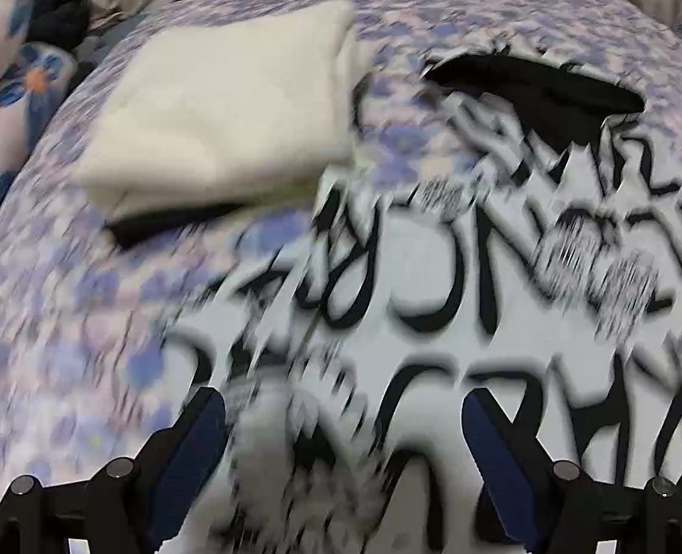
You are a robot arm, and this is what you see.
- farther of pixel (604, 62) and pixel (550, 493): pixel (604, 62)
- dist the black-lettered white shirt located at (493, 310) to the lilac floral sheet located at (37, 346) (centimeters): 39.8
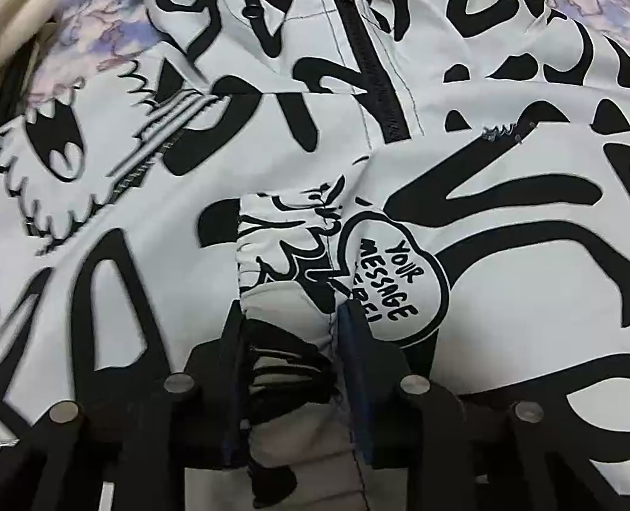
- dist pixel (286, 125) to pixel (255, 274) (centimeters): 6.6
